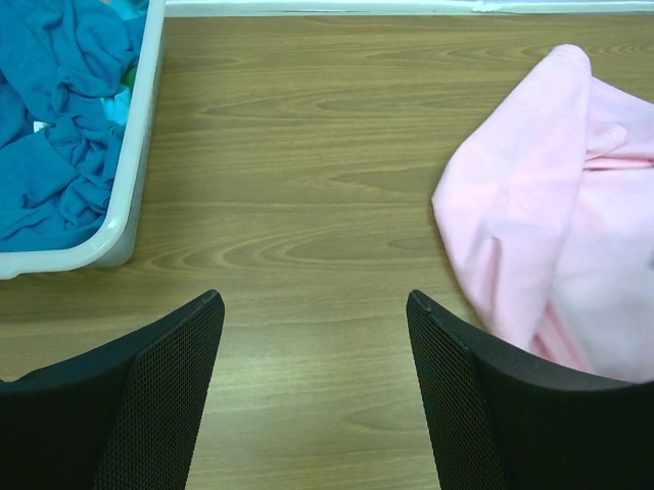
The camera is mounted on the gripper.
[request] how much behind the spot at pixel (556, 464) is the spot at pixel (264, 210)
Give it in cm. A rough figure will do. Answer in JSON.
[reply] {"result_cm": 32}
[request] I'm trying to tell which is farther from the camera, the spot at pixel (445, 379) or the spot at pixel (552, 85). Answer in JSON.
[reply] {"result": "spot at pixel (552, 85)"}
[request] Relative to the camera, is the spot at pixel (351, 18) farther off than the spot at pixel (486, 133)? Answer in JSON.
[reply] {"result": true}
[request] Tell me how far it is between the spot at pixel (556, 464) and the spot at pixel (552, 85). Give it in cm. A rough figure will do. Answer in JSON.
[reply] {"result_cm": 47}
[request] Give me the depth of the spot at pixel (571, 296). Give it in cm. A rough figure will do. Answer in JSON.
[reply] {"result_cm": 36}
